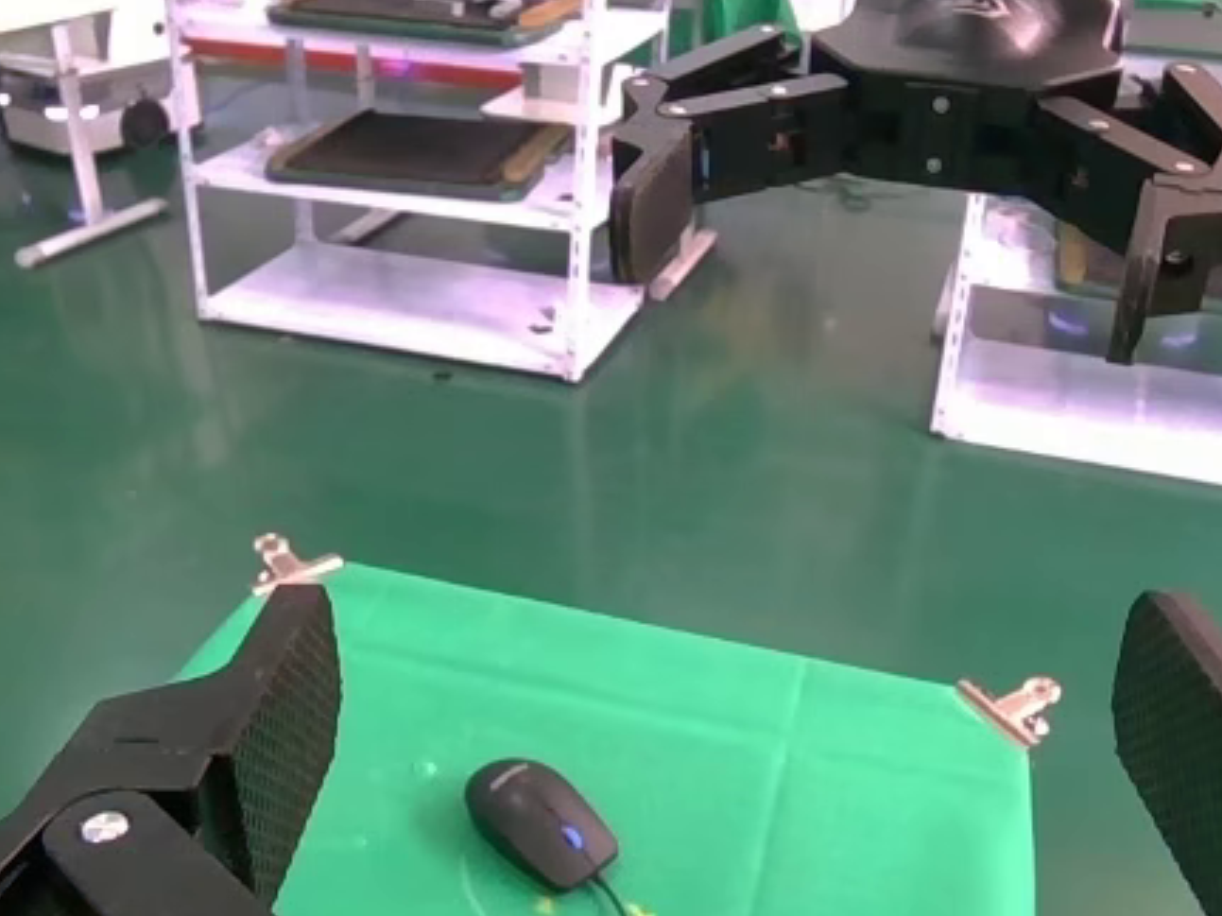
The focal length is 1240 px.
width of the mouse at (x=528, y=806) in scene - 5 cm
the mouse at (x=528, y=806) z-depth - 70 cm
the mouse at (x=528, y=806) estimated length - 9 cm
